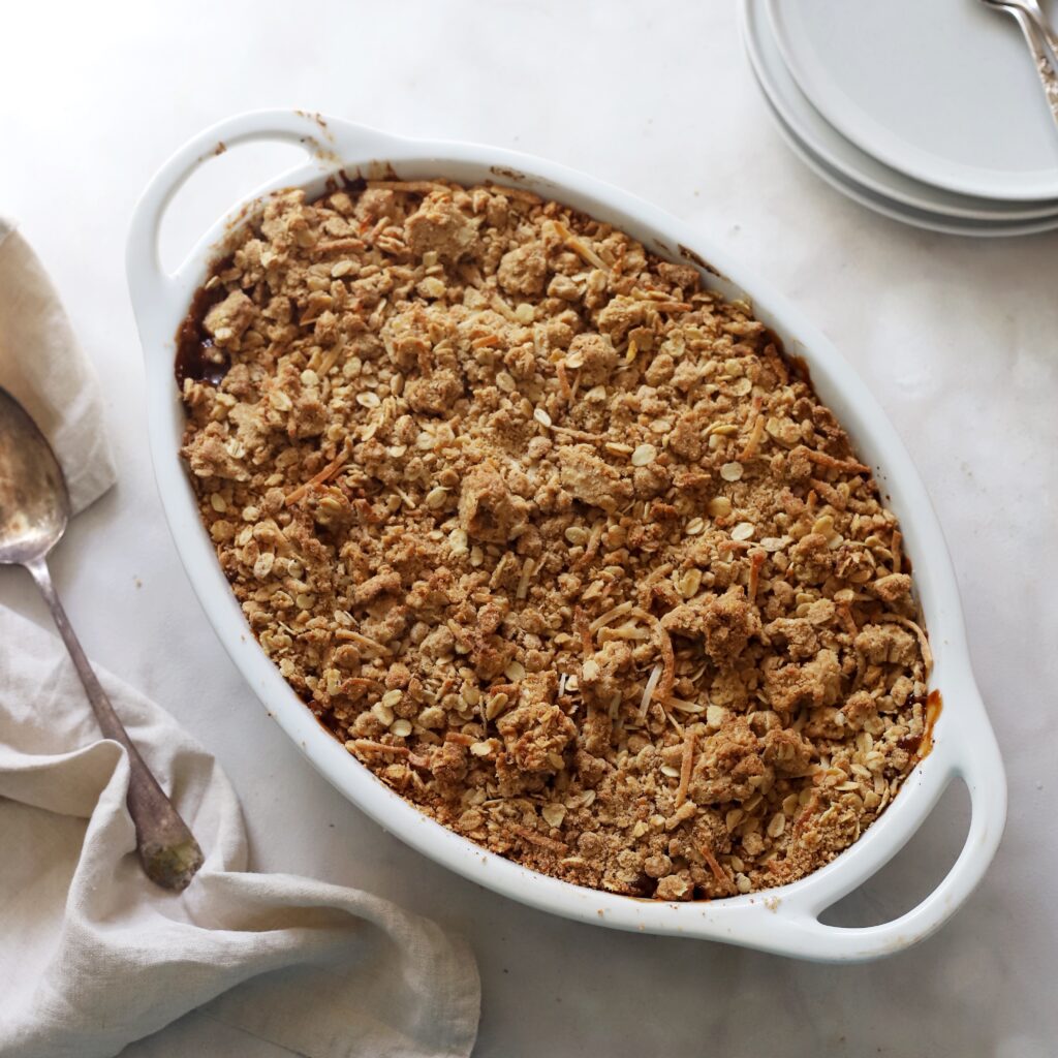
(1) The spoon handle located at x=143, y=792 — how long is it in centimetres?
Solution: 12.1
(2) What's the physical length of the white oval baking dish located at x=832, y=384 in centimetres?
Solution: 33.8
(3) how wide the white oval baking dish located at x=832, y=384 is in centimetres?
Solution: 20.6
